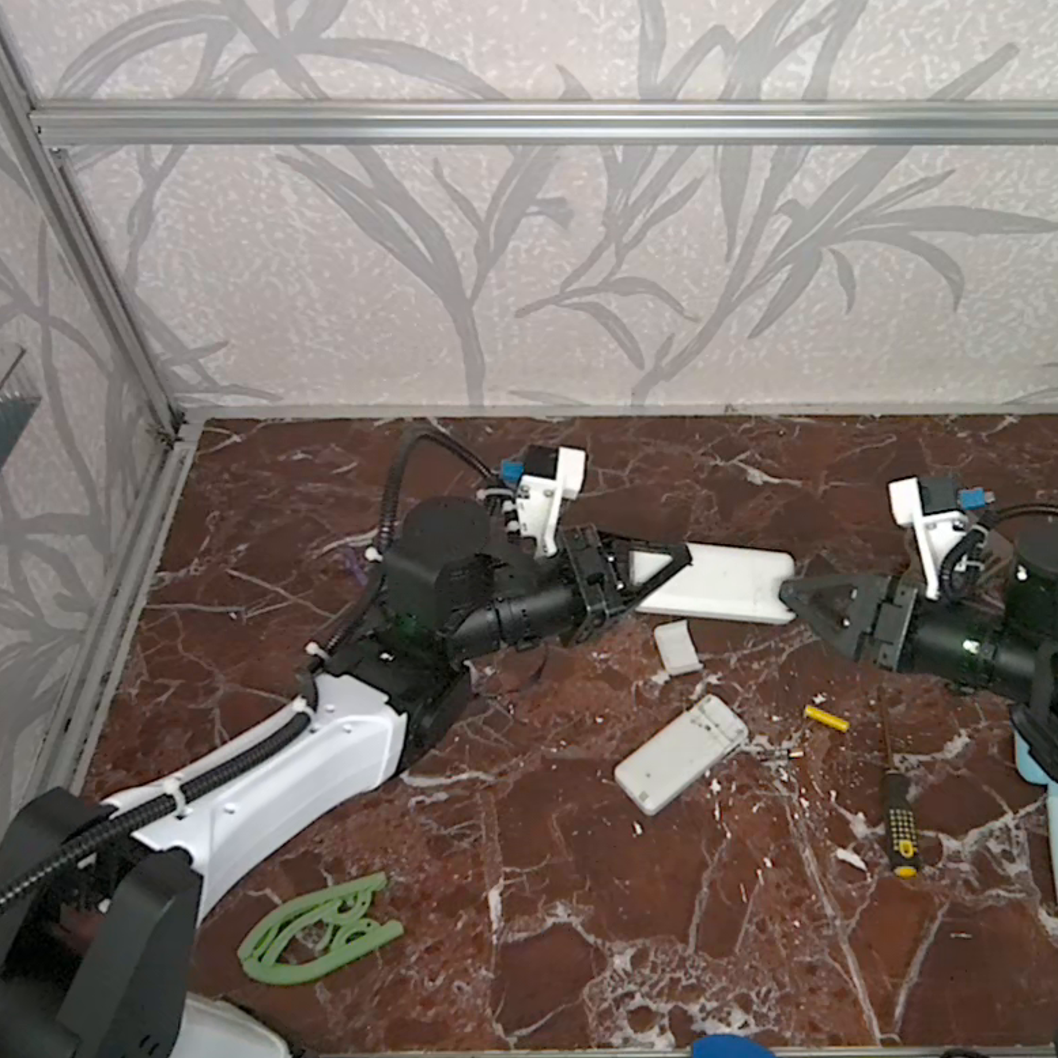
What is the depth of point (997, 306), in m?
1.185
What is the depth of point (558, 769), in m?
0.949
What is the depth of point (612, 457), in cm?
121.3
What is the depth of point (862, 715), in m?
0.987
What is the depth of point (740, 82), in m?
0.972
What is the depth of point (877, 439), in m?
1.233
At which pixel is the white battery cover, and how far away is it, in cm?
(676, 645), 103.7 cm
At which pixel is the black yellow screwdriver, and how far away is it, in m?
(900, 789), 0.937 m
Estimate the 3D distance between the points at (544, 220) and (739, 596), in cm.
52.4
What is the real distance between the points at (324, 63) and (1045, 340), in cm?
87.6
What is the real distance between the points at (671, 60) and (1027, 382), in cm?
63.5
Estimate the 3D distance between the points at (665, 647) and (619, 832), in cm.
20.0
